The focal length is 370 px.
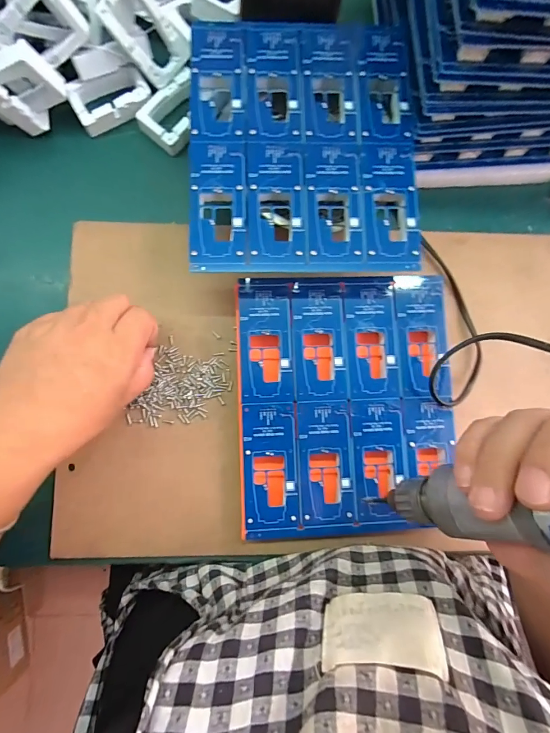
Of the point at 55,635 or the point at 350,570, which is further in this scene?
the point at 55,635

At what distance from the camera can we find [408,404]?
28.2 cm

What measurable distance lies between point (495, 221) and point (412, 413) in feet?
0.633

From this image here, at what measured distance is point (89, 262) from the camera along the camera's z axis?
11.79 inches

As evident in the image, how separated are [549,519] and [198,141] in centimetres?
29.4

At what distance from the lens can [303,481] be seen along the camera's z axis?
0.269 m

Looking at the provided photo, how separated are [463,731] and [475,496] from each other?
94 millimetres

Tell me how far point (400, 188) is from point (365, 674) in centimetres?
28.9

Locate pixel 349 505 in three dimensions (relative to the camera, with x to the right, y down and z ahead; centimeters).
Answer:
(5.4, 10.2, 26.9)

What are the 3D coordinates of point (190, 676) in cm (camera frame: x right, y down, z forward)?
(-4.0, 14.6, 17.3)

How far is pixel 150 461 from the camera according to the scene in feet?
0.938

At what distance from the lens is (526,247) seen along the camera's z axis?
0.323 m

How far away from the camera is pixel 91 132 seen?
31.0 centimetres

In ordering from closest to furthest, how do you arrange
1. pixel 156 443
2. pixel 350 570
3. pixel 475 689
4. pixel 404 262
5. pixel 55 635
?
pixel 475 689 → pixel 350 570 → pixel 404 262 → pixel 156 443 → pixel 55 635

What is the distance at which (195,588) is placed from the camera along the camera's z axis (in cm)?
26.8

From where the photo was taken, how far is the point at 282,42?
0.890 ft

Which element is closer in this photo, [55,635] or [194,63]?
[194,63]

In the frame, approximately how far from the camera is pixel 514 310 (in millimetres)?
318

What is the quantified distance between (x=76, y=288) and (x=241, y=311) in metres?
0.137

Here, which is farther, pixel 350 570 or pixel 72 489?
pixel 72 489

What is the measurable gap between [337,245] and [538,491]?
0.613 feet

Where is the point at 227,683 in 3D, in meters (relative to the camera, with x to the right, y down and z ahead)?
(-0.022, 0.146, 0.169)

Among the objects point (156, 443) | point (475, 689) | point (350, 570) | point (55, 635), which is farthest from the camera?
point (55, 635)
